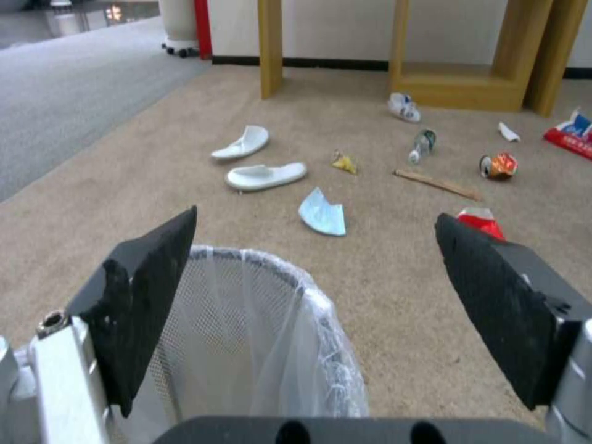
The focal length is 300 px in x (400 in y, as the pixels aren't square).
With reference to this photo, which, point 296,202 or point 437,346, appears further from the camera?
point 296,202

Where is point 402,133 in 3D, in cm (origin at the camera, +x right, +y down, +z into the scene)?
(40.4, -26.8, 119.5)

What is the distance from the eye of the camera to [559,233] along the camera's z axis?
0.737 m

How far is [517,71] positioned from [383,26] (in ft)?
2.553

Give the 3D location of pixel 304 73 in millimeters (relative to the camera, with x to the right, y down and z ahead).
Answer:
(34, -710, 1904)

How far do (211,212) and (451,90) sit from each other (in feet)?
3.825

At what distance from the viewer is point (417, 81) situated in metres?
1.400

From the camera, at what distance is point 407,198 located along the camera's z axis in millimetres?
860

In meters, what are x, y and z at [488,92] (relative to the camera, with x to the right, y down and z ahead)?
(0.840, -0.443, 1.357)

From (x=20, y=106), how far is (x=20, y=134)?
0.402m

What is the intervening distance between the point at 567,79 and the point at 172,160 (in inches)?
83.28

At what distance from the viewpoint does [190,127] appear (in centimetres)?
127.8

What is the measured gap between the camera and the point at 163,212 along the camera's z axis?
2.733 ft

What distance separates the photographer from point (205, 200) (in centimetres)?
87.0

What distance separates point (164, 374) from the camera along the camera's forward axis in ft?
1.029

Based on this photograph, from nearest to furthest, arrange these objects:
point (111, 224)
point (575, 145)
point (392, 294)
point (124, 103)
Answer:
1. point (392, 294)
2. point (111, 224)
3. point (575, 145)
4. point (124, 103)

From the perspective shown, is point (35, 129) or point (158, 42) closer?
point (35, 129)

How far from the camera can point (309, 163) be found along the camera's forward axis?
1.028 metres

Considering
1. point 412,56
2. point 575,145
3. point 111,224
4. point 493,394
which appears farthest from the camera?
point 412,56

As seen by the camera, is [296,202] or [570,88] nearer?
[296,202]

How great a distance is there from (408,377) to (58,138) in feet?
4.758

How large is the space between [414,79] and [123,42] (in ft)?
9.183

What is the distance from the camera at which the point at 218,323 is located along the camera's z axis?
31.1 cm
